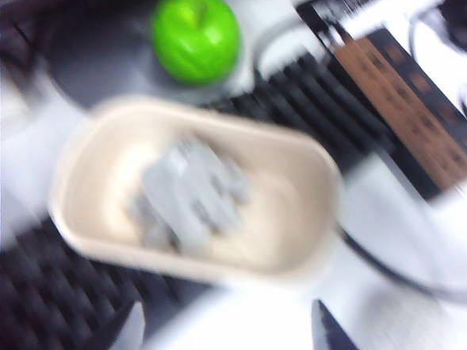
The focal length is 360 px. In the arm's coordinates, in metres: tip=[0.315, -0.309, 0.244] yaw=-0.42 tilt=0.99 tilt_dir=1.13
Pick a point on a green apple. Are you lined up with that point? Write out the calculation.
Green apple: at (196, 36)
Spot straight below the gripper: (235, 335)
Gap right in the image: about -0.043 m
Gap up in the image: about 0.224 m
Image right, in the arm's axes = (cos(yaw), sin(yaw)) = (cos(-0.42), sin(-0.42)) = (0.913, -0.408)
Image up, in the arm's axes = (-sin(yaw), cos(yaw)) = (0.408, 0.913)
Move = gap right * image right + gap up * image up = -0.043 * (0.913, -0.408) + 0.224 * (0.408, 0.913) = (0.052, 0.222) m
New position = tip + move = (0.315, -0.309) + (0.052, 0.222) = (0.367, -0.087) m
Length of the move = sqrt(0.052^2 + 0.222^2) = 0.228 m
Lined up (within 0.02 m)? 0.228 >= 0.02, so no
